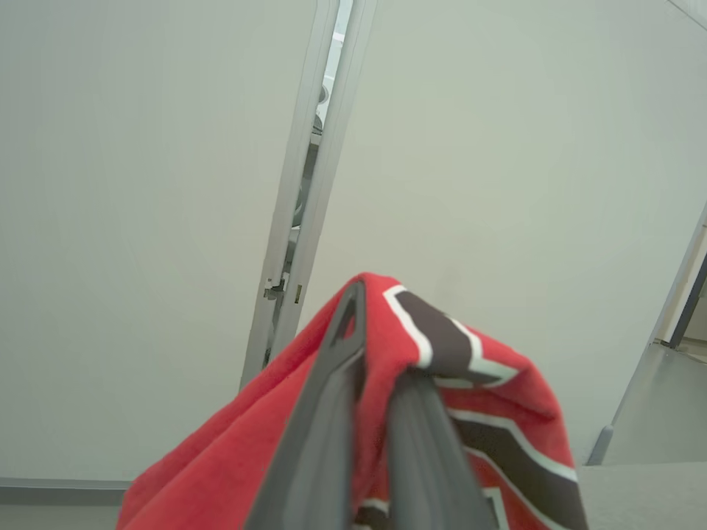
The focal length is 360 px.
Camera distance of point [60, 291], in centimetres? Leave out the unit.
52.8
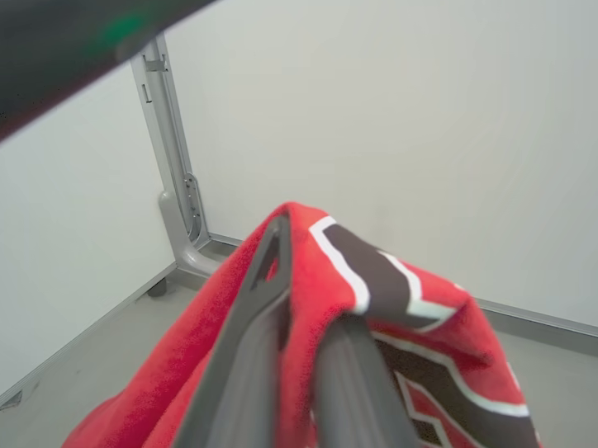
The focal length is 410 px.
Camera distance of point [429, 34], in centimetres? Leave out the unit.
54.5
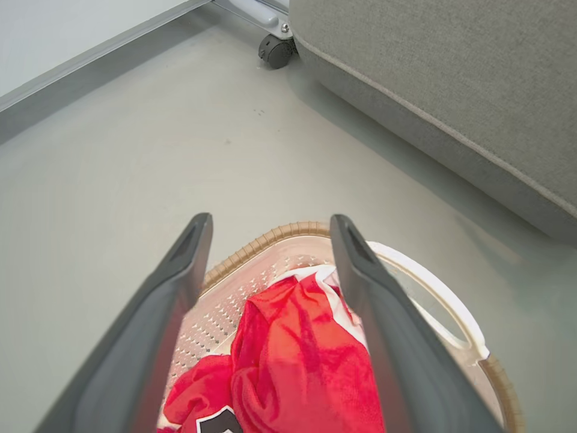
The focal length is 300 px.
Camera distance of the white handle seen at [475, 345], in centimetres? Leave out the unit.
19.4
